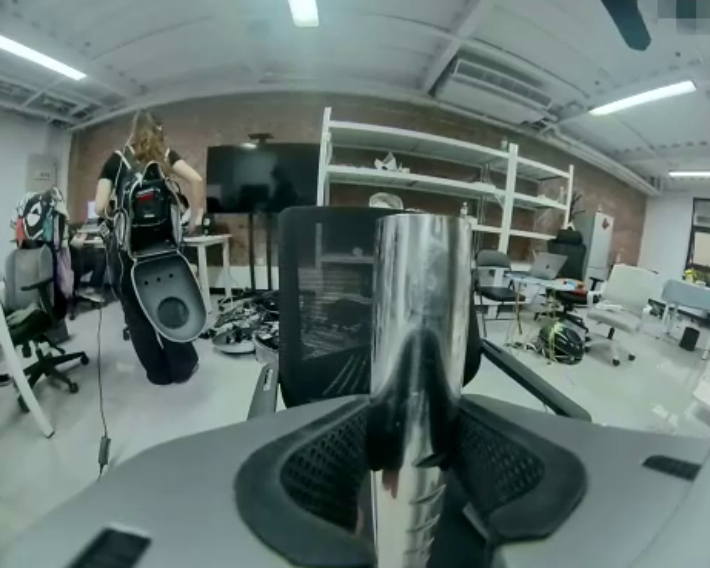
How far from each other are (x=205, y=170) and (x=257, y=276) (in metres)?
1.561

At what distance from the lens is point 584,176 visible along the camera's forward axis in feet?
8.946

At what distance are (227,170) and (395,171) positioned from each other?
71.53 inches

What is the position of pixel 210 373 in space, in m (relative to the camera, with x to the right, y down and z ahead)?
(-1.033, 0.611, 1.530)

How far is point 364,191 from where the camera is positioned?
9.295 ft

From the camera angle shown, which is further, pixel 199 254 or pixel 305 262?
pixel 199 254

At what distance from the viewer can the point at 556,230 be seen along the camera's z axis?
297.4cm

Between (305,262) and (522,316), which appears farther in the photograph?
(522,316)

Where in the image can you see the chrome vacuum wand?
[419,354]

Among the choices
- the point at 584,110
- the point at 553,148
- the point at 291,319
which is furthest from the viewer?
the point at 553,148

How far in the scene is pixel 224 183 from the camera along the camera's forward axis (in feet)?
7.859

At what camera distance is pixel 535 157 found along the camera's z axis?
106.30 inches

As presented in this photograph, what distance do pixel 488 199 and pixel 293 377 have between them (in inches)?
126.56

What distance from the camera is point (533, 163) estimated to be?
210.8 centimetres

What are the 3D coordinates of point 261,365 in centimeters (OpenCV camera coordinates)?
(-68.8, 57.8, 164.5)

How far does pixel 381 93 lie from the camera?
249.1cm

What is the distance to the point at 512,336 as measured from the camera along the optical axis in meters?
1.953

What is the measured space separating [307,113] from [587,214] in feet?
14.441
